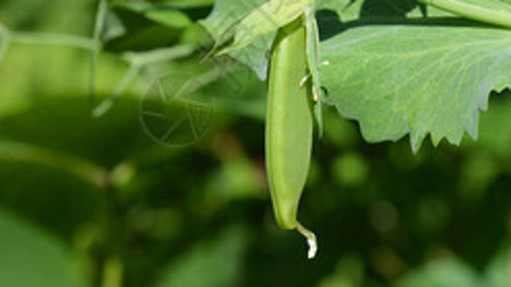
(1) Width of the green pea pod at (x=290, y=124) please.
Solution: 1 centimeter
(2) Guess how far the green stem at (x=443, y=1) is from the lens.
(A) 16 centimeters
(B) 8 centimeters
(C) 31 centimeters
Solution: C
(3) How long is the green pea pod at (x=290, y=124)?
(A) 5 centimeters
(B) 10 centimeters
Solution: A
(4) Kindly provide the distance between the green pea pod at (x=290, y=124) and the green stem at (x=443, y=1).
(A) 4 centimeters
(B) 7 centimeters
(C) 3 centimeters
Solution: A
